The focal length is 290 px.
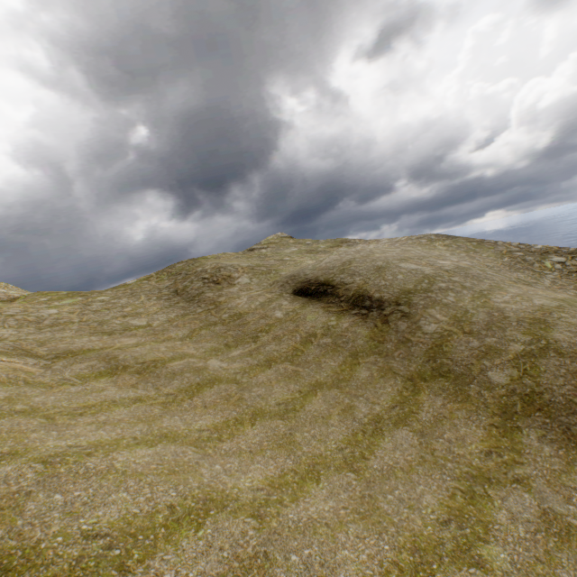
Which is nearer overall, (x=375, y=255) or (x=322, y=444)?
(x=322, y=444)

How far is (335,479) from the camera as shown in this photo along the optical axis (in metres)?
7.89

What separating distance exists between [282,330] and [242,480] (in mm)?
10593

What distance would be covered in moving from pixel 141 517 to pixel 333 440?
5797 millimetres

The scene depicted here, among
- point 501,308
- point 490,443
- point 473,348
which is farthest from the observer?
point 501,308

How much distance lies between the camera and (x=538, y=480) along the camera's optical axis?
25.7 feet

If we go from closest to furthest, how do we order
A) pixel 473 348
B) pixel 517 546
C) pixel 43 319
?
pixel 517 546 < pixel 473 348 < pixel 43 319

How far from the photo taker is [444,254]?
28.3 meters

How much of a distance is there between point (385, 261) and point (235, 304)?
466 inches

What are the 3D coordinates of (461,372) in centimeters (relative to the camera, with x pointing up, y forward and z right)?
(-344, 1177, 705)

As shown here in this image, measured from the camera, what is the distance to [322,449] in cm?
904

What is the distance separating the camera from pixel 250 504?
6.48m

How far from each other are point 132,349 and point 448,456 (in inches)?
580

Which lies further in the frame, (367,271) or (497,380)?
(367,271)

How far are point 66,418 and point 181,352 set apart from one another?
22.0ft

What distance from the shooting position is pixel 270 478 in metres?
7.65

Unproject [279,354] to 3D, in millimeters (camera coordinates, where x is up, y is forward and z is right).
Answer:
(-3506, 15266, -453)

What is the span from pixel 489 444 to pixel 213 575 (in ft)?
28.3

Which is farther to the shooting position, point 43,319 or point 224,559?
point 43,319

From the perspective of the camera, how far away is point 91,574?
4.50 metres

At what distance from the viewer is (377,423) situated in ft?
33.8

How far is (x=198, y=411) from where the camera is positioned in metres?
10.6

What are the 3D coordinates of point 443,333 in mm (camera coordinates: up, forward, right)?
(-2163, 13984, 7495)
